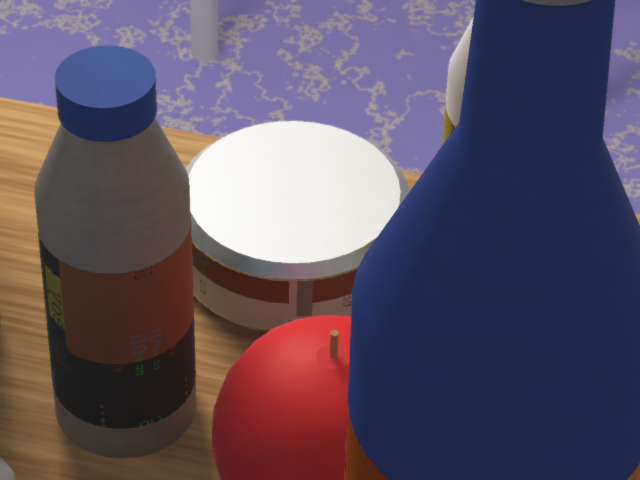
What's the distance from my viewpoint to the bottle at (x=116, y=260) in cm? Tell me briefly.
Answer: About 64.8 cm from the camera.
I'd like to know the distance between the bottle at (x=116, y=260) and the can at (x=286, y=220). Measure in cm. Tell me briefly.
Answer: My estimate is 11.2 cm.
what is distance of pixel (x=492, y=94) to the camera
Measure in cm. Tell me briefly.
Answer: It's 44.6 cm away.
I'd like to know which is nearer the camera: pixel (x=576, y=413) or the can at (x=286, y=220). Tell me briefly.
Answer: Pixel (x=576, y=413).
